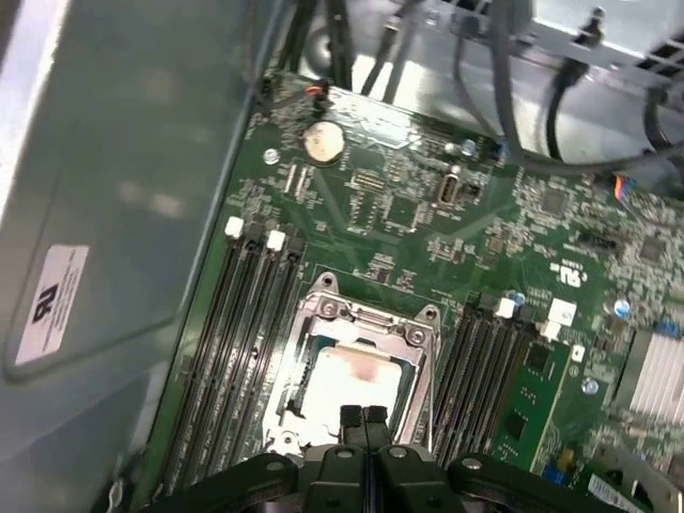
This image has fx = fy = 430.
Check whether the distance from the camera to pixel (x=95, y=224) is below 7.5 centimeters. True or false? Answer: False.
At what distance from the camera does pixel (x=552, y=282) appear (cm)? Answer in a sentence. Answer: Looking through the camera, pixel (x=552, y=282) is about 22 centimeters away.
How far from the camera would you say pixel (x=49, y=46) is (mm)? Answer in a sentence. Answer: Pixel (x=49, y=46) is at a depth of 67 millimeters.
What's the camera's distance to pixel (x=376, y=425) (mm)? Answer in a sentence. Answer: The camera sees pixel (x=376, y=425) at a depth of 141 millimeters.
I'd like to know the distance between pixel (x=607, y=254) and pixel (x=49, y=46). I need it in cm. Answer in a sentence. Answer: Taking depth into account, pixel (x=607, y=254) and pixel (x=49, y=46) are 24 centimeters apart.
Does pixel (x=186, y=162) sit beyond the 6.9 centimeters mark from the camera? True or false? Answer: True.
